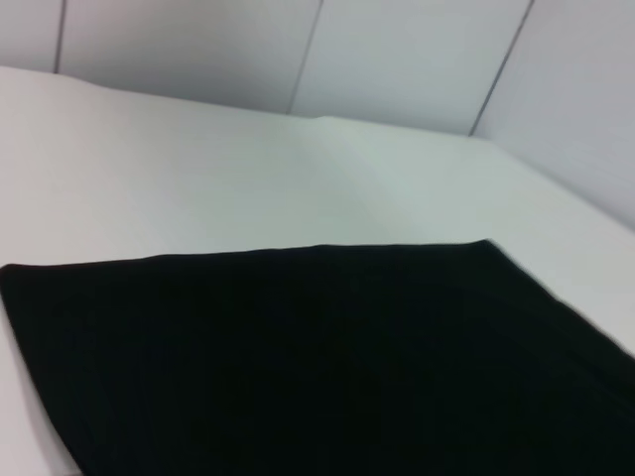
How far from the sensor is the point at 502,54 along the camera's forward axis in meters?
1.108

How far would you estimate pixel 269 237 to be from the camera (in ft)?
1.854

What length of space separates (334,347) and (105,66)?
51.3cm

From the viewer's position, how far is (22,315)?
1.242 feet

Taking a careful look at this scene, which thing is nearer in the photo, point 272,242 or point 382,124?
point 272,242

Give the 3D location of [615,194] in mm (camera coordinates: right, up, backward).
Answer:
(491, 75, -984)

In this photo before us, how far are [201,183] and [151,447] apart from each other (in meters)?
0.338

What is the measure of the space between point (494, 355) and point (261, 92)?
0.547 m

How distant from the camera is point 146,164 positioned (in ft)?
2.013

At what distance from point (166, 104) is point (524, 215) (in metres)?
0.510

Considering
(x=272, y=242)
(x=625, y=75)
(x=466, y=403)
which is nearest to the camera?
(x=466, y=403)

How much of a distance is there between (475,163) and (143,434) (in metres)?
0.802

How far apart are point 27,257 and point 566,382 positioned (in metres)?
0.432

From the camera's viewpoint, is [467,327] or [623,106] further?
[623,106]

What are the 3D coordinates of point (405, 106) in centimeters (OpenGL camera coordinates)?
(16.6, 23.7, -106.2)

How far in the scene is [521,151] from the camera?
111.2cm

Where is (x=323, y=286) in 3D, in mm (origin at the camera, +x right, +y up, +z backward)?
(11, -38, -517)

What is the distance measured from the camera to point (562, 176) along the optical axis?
3.459ft

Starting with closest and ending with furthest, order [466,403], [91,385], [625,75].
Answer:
1. [91,385]
2. [466,403]
3. [625,75]

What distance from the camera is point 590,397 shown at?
1.636 ft

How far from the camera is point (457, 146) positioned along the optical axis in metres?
1.063

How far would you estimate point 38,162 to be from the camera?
54.8 centimetres

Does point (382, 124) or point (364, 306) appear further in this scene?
point (382, 124)
